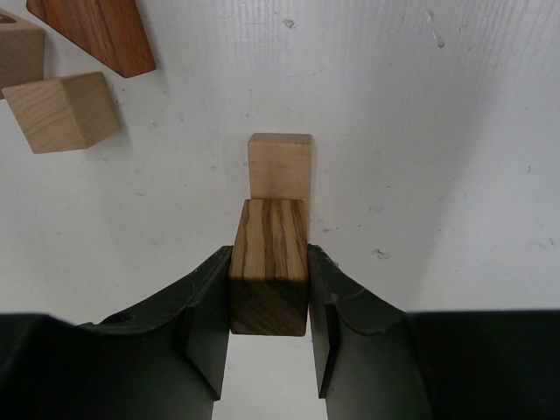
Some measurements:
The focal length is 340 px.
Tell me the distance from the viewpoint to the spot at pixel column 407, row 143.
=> 16.4 cm
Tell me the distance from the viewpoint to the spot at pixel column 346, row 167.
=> 17.4 cm
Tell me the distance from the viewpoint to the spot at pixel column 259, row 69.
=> 15.5 cm
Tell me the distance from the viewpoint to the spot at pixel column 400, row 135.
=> 16.3 cm
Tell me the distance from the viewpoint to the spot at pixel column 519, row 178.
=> 16.6 cm
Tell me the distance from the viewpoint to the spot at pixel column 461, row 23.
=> 13.7 cm
